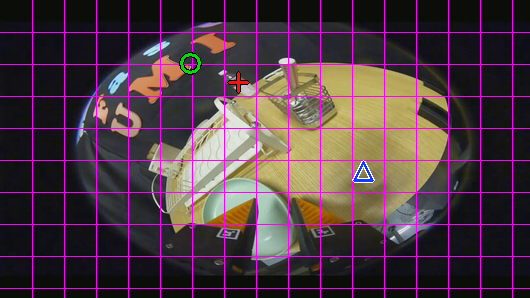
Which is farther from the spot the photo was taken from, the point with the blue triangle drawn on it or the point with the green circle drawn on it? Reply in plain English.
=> Between the point with the blue triangle drawn on it and the point with the green circle drawn on it, the more distant from the lens is the point with the green circle drawn on it.
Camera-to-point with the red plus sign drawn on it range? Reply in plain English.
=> Measured from the camera, the point with the red plus sign drawn on it is 42.0cm away.
